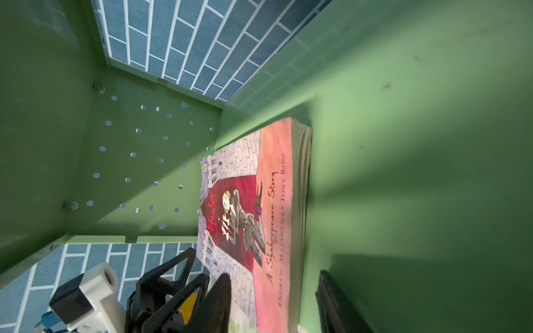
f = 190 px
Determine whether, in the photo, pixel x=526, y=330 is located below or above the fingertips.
below
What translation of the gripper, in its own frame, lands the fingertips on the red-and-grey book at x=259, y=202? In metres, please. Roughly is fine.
left 0.01, up 0.01 and forward 0.06
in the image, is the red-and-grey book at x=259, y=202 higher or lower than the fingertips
higher
